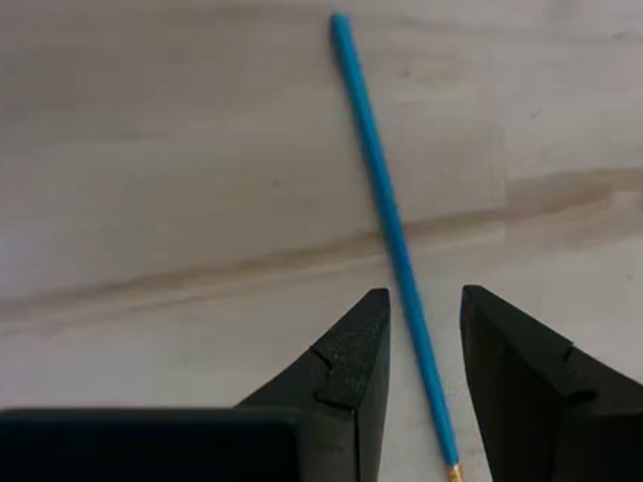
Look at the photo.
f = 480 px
Is my end effector aligned on the thin teal brush at (379,176) inside 1 centimetre? True or false?
False
What is the projected distance from the fingertips to the thin teal brush at (379,176) along the approach direction? [cm] Use a full sentence.
Only counting the approach direction, the thin teal brush at (379,176) is forward of the fingertip plane by 1.9 centimetres.
